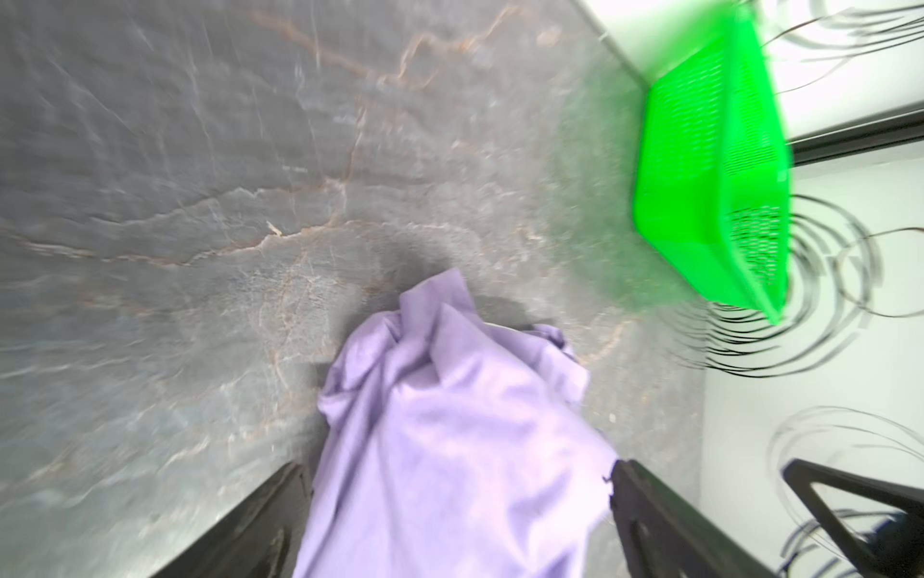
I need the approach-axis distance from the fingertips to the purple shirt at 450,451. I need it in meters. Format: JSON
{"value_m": 0.060}
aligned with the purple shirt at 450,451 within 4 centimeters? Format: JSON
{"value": false}
